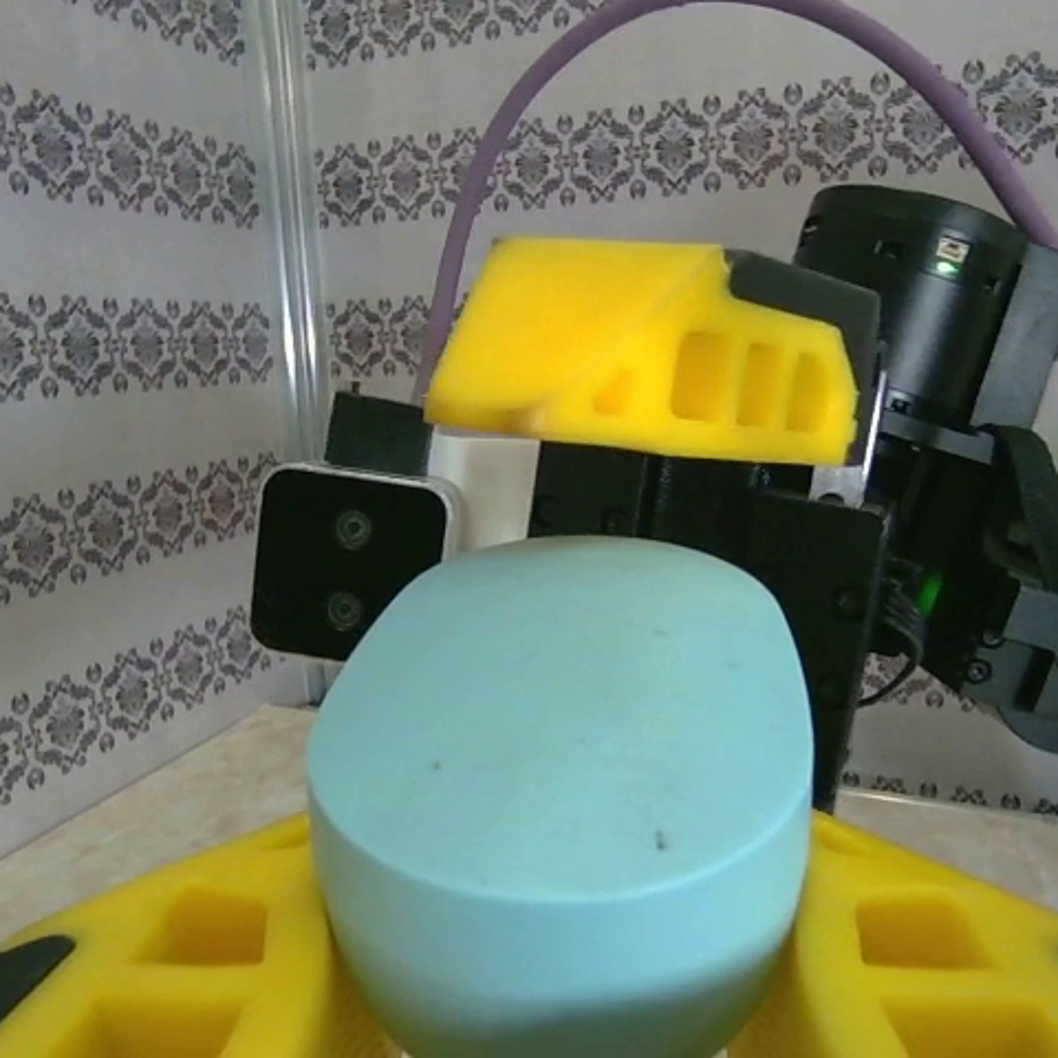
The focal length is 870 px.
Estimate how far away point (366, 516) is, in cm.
18.3
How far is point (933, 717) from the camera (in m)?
0.683
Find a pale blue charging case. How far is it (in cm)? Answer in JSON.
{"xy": [558, 754], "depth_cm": 6.3}
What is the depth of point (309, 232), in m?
0.789
